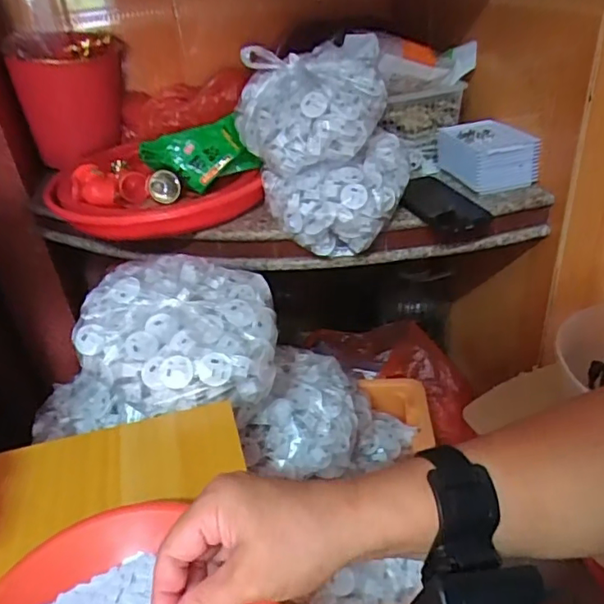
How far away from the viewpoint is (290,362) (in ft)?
2.43

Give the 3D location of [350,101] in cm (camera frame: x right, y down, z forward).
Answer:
(5.9, -24.3, 66.3)

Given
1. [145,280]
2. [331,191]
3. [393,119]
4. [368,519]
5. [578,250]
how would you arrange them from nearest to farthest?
[368,519] < [145,280] < [331,191] < [578,250] < [393,119]

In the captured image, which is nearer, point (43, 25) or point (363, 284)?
point (43, 25)

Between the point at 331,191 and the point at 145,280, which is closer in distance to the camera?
the point at 145,280

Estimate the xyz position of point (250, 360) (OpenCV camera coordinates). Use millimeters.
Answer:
(-52, 59, 551)

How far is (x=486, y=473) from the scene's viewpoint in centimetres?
31.3

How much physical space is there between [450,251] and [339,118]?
0.25m

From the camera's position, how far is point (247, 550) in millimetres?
289

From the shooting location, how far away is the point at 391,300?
1246 mm

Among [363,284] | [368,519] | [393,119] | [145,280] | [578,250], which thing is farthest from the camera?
[363,284]

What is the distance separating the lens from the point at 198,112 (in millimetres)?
896

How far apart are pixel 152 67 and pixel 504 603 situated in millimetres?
1000

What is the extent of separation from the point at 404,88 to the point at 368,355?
1.653 ft

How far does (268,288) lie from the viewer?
0.65m

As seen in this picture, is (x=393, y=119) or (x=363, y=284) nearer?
(x=393, y=119)

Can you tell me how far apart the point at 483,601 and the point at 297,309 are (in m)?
0.99

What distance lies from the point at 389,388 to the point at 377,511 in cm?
59.9

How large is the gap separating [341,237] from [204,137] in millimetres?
240

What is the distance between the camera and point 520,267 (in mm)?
899

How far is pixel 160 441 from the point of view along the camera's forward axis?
1.741ft

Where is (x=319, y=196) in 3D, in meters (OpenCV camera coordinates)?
(0.022, -0.133, 0.688)

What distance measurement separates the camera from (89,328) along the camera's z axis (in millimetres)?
571
